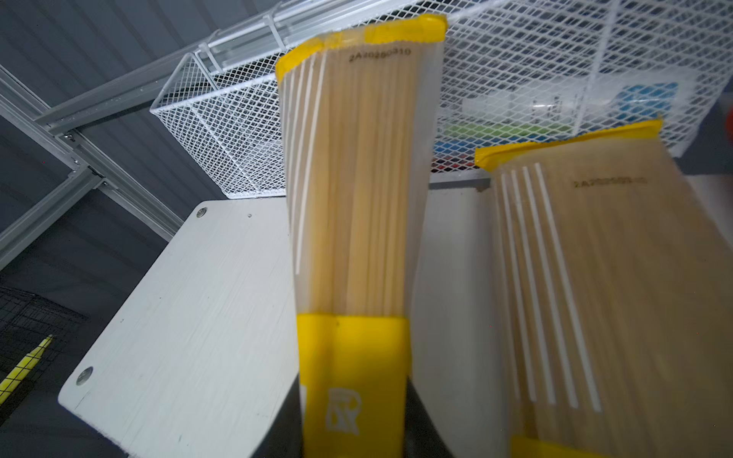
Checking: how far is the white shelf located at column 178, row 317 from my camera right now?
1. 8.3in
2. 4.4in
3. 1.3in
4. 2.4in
1
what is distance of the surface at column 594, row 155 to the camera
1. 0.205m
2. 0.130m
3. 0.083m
2
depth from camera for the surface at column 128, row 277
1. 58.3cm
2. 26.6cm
1
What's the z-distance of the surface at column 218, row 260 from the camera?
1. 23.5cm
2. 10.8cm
1
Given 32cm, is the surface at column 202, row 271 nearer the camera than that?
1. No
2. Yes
2
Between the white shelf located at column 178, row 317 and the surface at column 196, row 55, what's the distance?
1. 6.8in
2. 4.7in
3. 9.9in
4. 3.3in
3
